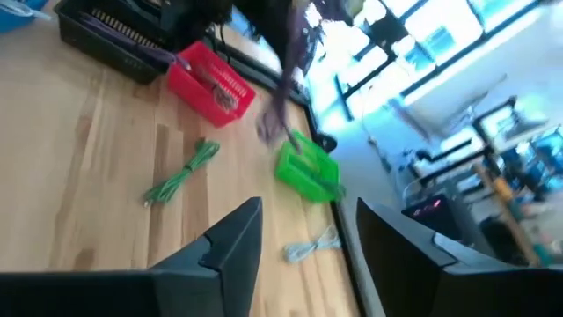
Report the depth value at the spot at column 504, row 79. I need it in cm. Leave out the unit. 357.3
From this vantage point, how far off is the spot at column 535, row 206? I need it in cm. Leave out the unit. 271.1
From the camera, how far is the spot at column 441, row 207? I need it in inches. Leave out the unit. 104.5
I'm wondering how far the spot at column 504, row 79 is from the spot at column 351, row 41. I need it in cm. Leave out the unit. 202.6
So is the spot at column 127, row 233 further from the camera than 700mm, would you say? No.
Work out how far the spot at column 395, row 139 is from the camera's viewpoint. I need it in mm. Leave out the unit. 4022
